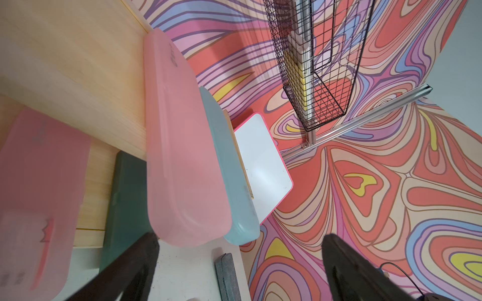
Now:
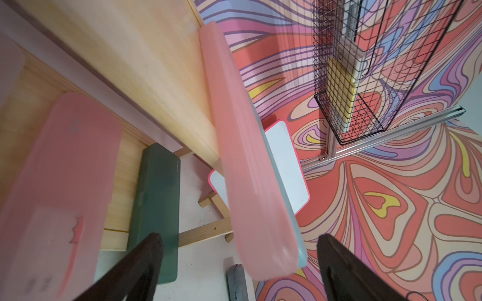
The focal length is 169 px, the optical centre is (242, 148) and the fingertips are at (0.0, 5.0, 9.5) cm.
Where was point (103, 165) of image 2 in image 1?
[72, 171]
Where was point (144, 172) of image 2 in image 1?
[118, 174]
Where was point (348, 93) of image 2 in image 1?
[300, 83]
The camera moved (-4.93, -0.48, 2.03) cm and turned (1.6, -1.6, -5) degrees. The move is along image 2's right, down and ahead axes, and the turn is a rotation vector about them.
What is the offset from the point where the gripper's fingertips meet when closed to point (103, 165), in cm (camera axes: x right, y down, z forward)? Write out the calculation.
Match in image 1: (72, 171)
Lens distortion: small
With the camera's turn undone = (72, 171) rotated by (-1.6, 1.6, 5) degrees = (79, 161)
Shift in x = 79 - 103 = -24 px
Pixels from centre = 79 - 242 = -163 px
Depth = (focal length * move right - pixels from centre * move ahead) / shift = (169 * (-4.93) - (-163) * 2.03) / (-24) = (-833.17 - (-330.89)) / (-24) = -502.28 / (-24) = 20.9 cm
Right of the camera = (x - centre x) * depth / focal length = (103 - 242) * 20.9 / 169 = -17.2 cm
Down from the camera = (y - centre y) * depth / focal length = (165 - 148) * 20.9 / 169 = 2.1 cm
Offset = (right, down, depth) - fingertips = (-17.2, 2.1, 20.9) - (0.0, 5.0, 9.5) = (-17.2, -2.9, 11.4) cm
If I closed now, would that point be between the fingertips? no
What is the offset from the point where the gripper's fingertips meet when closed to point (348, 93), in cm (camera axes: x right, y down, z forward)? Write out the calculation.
Match in image 1: (300, 83)
Lens distortion: small
With the camera's turn undone = (300, 83) rotated by (-1.6, 1.6, 5) degrees = (310, 93)
Shift in x = 310 - 348 = -38 px
Pixels from centre = 310 - 242 = 68 px
Depth = (focal length * move right - pixels from centre * move ahead) / shift = (169 * (-4.93) - 68 * 2.03) / (-38) = (-833.17 - 138.04) / (-38) = -971.21 / (-38) = 25.6 cm
Right of the camera ≈ 16.2 cm
Down from the camera ≈ -7.7 cm
Offset = (right, down, depth) - fingertips = (16.2, -7.7, 25.6) - (0.0, 5.0, 9.5) = (16.2, -12.7, 16.1) cm
If I closed now, would that point be between the fingertips? no
